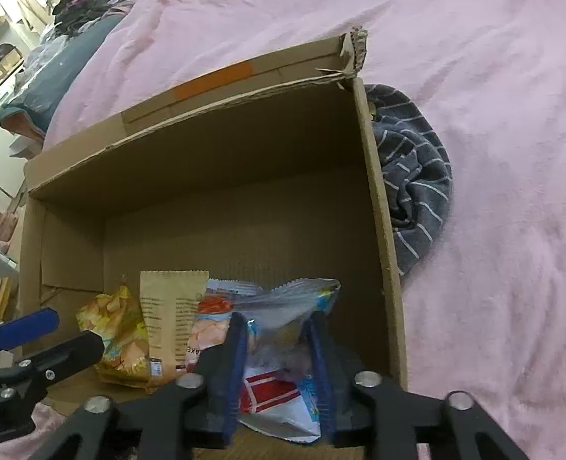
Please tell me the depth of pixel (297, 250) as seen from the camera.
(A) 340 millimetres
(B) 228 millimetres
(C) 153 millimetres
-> B
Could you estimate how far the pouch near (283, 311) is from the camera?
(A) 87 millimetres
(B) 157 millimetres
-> B
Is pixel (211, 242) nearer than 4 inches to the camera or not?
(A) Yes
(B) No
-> B
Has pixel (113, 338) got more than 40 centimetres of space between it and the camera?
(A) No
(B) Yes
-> A
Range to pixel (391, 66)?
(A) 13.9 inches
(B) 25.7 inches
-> A
